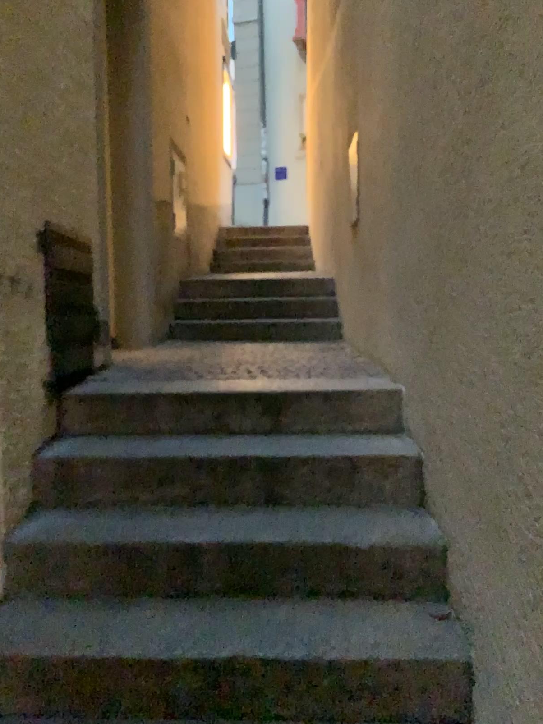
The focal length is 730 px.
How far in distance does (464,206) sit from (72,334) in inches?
68.9

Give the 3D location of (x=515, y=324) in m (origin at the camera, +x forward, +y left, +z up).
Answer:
(1.43, -0.48, 0.07)

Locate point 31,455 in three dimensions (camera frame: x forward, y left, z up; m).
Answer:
(2.49, 0.82, -0.32)

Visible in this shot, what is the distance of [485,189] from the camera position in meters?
1.63

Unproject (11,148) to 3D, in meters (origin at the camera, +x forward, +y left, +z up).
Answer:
(2.27, 0.82, 0.68)

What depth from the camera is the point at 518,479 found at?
1.41 metres

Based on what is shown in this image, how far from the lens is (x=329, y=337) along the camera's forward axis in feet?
16.2

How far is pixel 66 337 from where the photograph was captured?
2.91 meters

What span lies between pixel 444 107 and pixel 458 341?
2.18ft

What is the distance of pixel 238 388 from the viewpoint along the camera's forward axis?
9.47ft

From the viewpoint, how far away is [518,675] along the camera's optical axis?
1423 mm

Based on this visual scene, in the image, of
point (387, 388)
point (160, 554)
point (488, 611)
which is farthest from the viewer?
point (387, 388)

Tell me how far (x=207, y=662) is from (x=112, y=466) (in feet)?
2.97

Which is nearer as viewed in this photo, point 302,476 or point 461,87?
point 461,87

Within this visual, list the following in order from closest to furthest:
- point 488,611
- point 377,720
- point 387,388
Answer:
point 488,611, point 377,720, point 387,388

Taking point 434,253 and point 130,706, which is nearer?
point 130,706

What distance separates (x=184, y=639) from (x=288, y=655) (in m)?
0.29

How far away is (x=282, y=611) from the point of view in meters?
2.06

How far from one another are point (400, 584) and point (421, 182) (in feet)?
4.12

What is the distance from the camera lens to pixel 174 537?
7.17ft

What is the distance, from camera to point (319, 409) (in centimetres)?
281

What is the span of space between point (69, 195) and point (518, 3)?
2079 millimetres

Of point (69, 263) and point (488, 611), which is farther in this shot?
point (69, 263)
